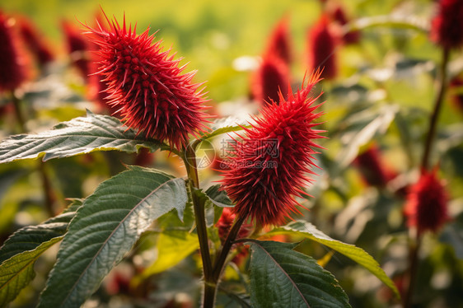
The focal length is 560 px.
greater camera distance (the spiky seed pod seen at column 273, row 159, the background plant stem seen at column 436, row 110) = The background plant stem.
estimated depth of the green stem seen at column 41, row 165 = 17.7 inches.
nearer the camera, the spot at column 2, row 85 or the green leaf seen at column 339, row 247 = The green leaf seen at column 339, row 247.
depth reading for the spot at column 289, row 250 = 9.9 inches.
